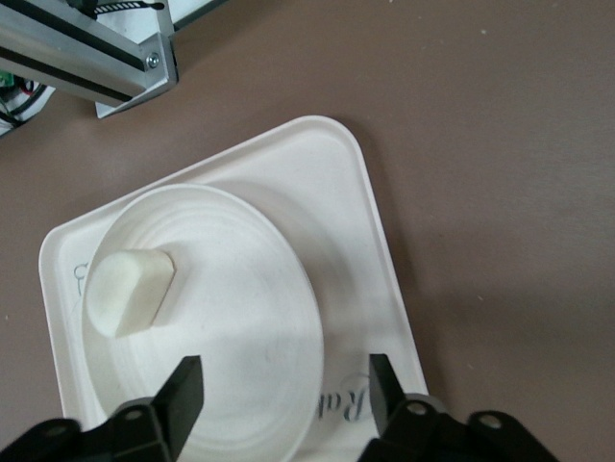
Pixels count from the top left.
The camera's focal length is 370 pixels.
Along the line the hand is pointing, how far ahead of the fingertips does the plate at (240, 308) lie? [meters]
0.091
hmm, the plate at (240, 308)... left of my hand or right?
left
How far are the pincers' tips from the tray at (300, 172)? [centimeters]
12.1
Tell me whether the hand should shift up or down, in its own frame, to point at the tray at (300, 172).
up
